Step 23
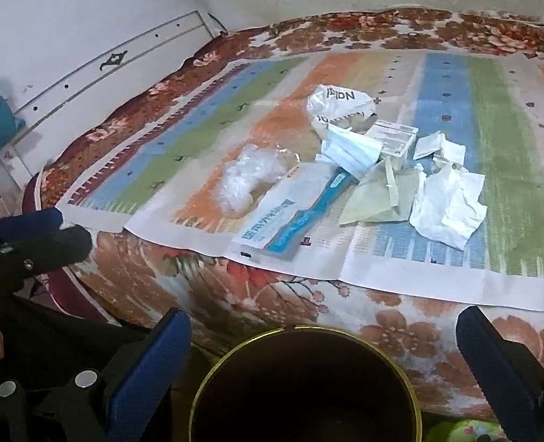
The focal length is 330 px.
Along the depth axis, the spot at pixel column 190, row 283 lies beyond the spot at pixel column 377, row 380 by 10.8 centimeters.
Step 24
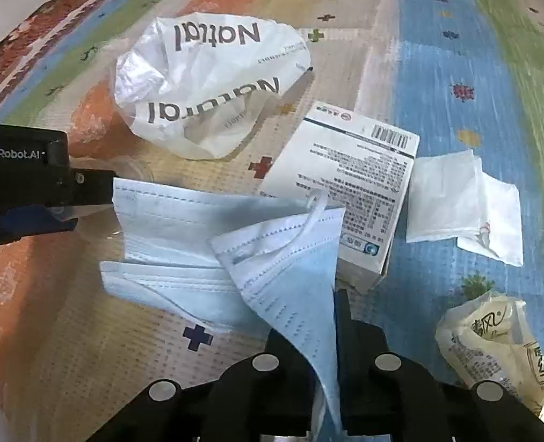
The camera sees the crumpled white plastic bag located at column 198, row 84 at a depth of 19.1 centimeters.
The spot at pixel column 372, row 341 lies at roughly 8.6 centimeters from the camera.
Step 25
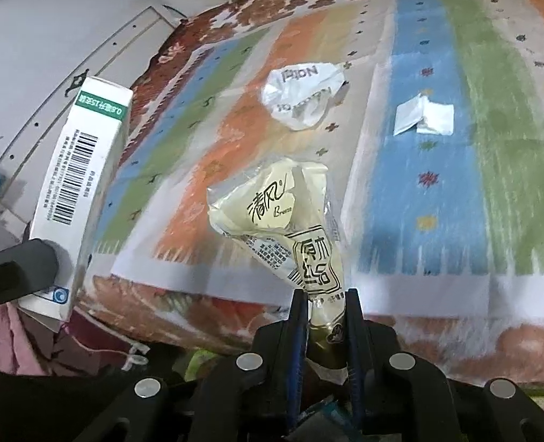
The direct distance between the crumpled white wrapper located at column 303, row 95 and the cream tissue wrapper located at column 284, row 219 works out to 39.7 centimeters.
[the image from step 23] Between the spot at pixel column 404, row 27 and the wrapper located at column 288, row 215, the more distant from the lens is the spot at pixel column 404, row 27.
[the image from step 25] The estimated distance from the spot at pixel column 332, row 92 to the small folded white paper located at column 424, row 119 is 15.7 centimeters.
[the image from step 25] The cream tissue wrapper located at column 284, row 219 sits 11.2 centimeters from the camera.
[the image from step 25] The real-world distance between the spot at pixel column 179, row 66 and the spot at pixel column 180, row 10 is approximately 56.8 centimeters.
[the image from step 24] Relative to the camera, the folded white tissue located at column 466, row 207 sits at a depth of 15.7 centimeters.
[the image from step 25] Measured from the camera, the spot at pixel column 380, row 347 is 8.5 centimeters away.
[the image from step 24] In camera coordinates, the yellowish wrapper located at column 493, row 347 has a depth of 10.8 centimeters.
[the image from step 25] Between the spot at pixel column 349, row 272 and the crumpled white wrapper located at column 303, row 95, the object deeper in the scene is the crumpled white wrapper located at column 303, row 95.
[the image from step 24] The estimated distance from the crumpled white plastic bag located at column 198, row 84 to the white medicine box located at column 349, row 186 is 11.3 centimeters.
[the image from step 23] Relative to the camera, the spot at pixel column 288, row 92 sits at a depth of 79.3 centimeters.
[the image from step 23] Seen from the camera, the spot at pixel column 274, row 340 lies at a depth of 38.0 centimeters.
